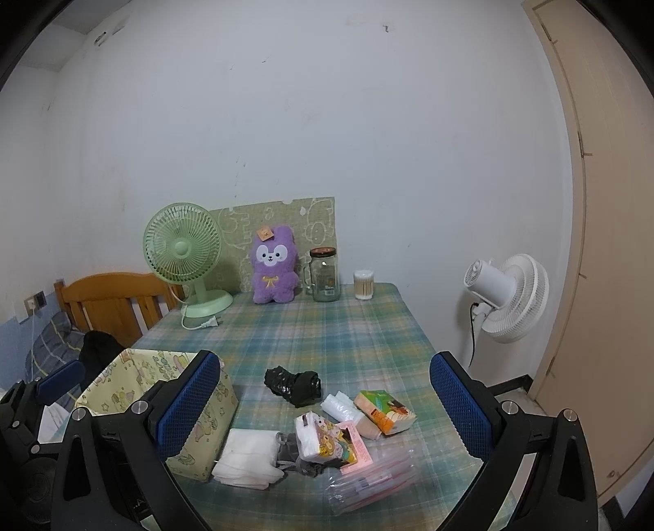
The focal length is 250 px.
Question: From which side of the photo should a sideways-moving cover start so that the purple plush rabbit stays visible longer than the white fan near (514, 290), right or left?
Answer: right

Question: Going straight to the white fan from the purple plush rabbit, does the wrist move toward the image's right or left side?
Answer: right

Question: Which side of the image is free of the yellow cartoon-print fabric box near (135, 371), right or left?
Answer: right

